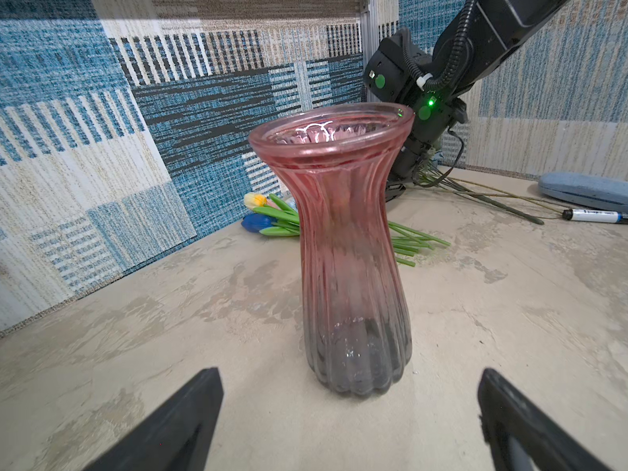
1. how much to move the arm left or right and up or down so it lines up with the vase located at (328, 150)
Report lengths in millimetres. No need to be exact. Answer in a sentence.
Before approaching the vase located at (328, 150), the arm must first move 7 millimeters to the left and 63 millimeters up.
2. How far is the blue tulip located at (254, 221) from my fingertips? Report lengths in millimetres. No need to be exact. Reply in plain English.
Distance from the fingertips to the blue tulip located at (254, 221): 435 millimeters.
3. Measured only along the gripper's pointing direction, how far away from the fingertips is the vase located at (328, 150)? Report lengths in millimetres. No need to be exact. Answer in a sentence.
The approach depth from the fingertips to the vase located at (328, 150) is about 67 millimeters.
